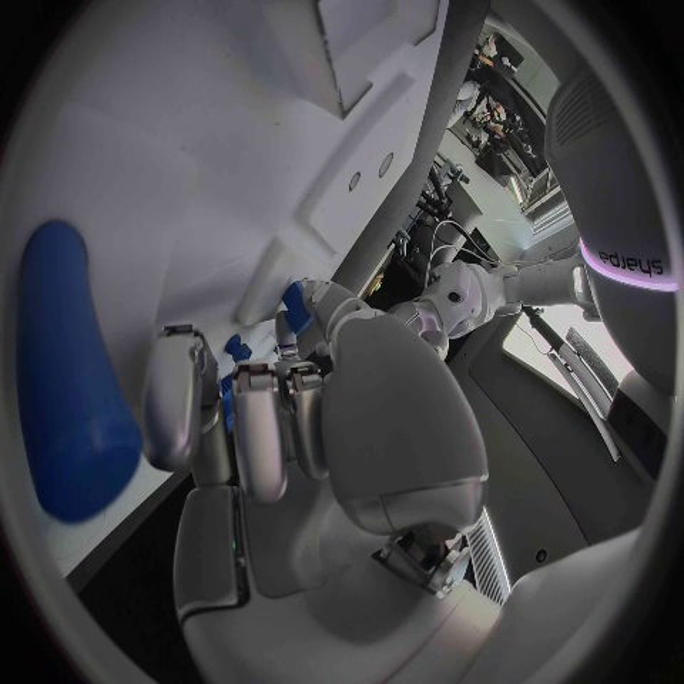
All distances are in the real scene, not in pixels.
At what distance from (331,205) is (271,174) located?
58mm

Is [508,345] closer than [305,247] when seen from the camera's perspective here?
No

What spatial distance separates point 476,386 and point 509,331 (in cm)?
70.9

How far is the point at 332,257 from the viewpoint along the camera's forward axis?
20.5 cm

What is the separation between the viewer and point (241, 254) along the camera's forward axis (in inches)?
3.31

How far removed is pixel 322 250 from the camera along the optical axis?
0.548 feet

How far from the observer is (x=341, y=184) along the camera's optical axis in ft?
0.357

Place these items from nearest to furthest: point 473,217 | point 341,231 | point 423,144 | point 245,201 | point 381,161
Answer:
point 245,201 → point 381,161 → point 341,231 → point 423,144 → point 473,217

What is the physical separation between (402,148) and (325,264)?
0.411 feet

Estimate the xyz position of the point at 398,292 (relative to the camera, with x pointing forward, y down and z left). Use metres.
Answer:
(2.700, -0.572, -0.902)

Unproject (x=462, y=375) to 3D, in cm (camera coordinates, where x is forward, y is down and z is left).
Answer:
(230.1, 37.1, -172.7)

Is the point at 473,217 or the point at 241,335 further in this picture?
the point at 473,217

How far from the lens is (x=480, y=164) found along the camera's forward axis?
185.5 cm

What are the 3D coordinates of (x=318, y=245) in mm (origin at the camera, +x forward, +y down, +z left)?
(154, -65, 15)

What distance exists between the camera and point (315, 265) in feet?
0.563

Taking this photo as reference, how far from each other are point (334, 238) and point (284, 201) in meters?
0.082

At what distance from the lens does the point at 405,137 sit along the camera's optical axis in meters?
0.133

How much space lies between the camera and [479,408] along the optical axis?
169.1cm

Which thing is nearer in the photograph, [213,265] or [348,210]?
[213,265]

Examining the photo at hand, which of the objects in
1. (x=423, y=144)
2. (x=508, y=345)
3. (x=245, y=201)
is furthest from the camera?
(x=508, y=345)

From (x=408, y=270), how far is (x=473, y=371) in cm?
139.3

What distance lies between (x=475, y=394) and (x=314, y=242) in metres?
2.437

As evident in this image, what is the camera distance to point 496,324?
2.119m
